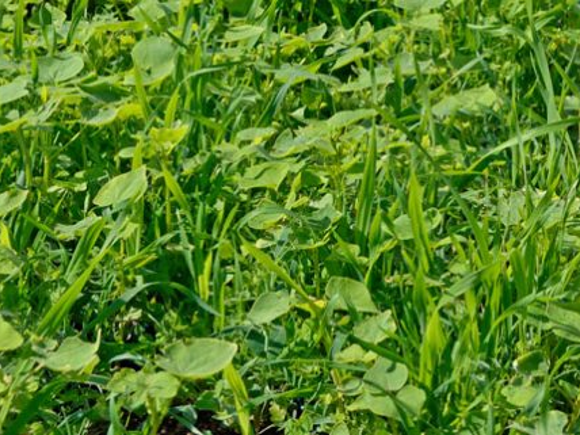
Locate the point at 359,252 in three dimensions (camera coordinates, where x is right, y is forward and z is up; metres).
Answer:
(0.12, 2.51, -0.06)

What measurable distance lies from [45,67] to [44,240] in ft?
1.58

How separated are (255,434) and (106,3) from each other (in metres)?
1.61

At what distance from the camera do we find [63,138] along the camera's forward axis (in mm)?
2852

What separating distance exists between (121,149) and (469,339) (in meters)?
0.85

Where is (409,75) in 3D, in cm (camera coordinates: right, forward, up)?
(25, 314, 30)

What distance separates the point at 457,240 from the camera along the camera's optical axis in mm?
2431

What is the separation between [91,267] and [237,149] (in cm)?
49

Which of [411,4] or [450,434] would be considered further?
[411,4]

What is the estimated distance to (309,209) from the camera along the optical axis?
2.63 meters

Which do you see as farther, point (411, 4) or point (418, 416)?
point (411, 4)

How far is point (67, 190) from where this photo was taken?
2.69m

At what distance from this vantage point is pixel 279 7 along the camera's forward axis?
3.43m

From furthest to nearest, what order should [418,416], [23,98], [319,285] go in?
1. [23,98]
2. [319,285]
3. [418,416]

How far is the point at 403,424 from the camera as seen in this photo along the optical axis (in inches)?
83.3

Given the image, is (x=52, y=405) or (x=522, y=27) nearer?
(x=52, y=405)

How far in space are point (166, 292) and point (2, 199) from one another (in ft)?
1.07

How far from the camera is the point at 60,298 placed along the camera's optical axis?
7.22 ft

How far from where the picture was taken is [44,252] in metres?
2.46

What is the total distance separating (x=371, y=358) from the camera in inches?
88.2

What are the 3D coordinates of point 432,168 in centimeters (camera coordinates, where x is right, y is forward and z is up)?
(25, 266, 9)

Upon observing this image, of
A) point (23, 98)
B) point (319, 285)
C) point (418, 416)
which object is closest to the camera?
point (418, 416)

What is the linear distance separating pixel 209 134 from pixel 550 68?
3.12ft
